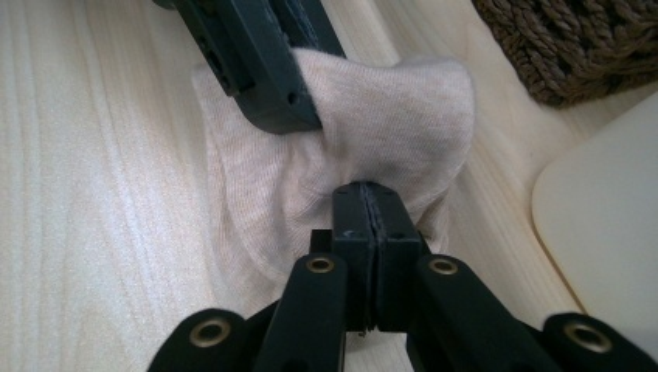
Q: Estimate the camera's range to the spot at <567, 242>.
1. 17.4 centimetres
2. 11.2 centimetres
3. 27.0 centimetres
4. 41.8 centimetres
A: 2
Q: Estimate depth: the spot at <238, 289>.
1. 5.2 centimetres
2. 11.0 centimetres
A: 2
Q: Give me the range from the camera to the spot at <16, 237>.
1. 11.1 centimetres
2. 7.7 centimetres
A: 1
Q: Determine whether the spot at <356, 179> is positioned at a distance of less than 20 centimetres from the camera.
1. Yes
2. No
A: 1
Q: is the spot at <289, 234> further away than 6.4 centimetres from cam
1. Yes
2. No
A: 1
